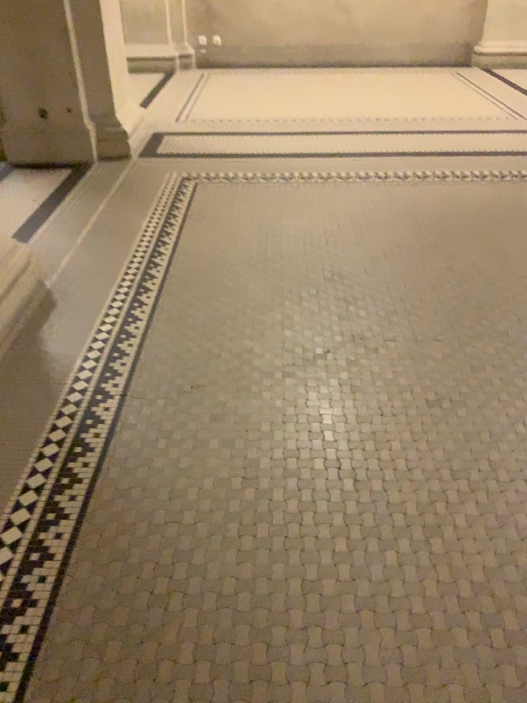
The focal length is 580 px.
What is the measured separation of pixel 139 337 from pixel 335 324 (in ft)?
2.54

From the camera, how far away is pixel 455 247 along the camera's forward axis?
2.92m

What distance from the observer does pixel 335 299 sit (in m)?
2.50

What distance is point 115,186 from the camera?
373cm

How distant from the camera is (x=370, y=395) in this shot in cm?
195

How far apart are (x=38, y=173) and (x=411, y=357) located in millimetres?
3059

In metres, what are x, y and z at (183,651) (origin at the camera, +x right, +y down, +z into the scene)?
(-0.17, 0.65, 1.24)

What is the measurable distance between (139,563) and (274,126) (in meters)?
4.18

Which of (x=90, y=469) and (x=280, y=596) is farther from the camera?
(x=90, y=469)

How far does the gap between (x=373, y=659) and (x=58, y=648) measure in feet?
2.21

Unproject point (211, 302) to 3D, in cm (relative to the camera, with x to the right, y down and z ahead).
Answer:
(-22, -18, 249)

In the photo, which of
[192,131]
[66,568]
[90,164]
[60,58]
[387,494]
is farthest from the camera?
[192,131]

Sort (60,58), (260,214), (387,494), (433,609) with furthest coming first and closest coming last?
(60,58), (260,214), (387,494), (433,609)

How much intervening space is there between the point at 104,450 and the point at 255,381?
1.85 feet

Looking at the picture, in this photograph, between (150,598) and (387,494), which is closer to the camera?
(150,598)

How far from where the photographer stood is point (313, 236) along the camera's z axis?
3051 millimetres

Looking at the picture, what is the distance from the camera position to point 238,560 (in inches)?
55.9

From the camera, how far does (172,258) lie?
284 cm

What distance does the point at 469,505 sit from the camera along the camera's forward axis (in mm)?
1554

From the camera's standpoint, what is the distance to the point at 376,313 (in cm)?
240

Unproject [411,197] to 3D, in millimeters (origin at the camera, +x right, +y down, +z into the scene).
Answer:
(910, -890, 3537)

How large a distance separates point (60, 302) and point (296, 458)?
4.41 feet

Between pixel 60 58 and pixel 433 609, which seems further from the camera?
pixel 60 58
